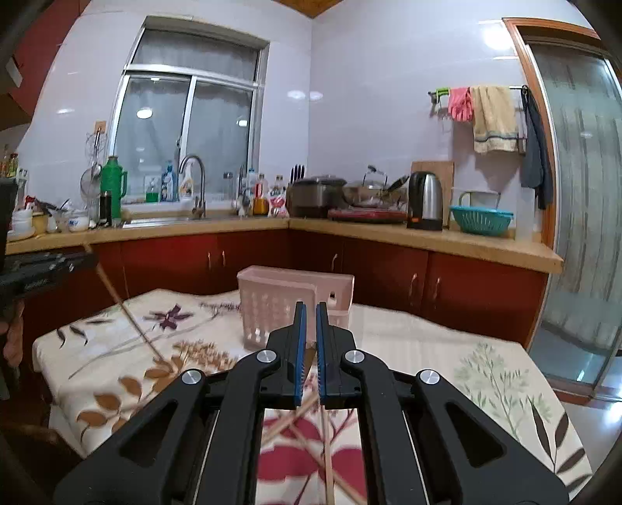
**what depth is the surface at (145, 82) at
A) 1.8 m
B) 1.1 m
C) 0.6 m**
B) 1.1 m

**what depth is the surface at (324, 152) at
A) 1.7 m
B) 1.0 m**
A) 1.7 m

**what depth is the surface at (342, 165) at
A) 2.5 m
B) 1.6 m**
B) 1.6 m

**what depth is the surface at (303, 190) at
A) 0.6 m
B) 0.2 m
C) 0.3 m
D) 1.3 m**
D) 1.3 m

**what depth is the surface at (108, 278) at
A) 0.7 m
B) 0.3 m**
A) 0.7 m

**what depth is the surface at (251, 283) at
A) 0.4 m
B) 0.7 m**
A) 0.4 m

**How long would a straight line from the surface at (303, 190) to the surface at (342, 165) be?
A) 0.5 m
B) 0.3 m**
A) 0.5 m

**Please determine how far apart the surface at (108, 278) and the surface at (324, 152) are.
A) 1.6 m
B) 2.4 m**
A) 1.6 m

